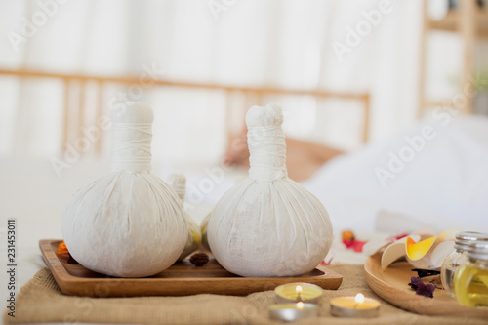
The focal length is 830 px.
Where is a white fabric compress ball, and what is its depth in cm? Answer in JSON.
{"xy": [127, 208], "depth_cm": 68.7}
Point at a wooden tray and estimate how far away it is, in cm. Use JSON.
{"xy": [168, 278], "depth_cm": 70.6}
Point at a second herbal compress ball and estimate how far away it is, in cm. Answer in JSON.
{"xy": [269, 212], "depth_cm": 71.2}
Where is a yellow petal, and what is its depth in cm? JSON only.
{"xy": [419, 247], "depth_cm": 78.4}
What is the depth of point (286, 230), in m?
0.708
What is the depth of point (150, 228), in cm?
68.9
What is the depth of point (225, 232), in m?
0.722
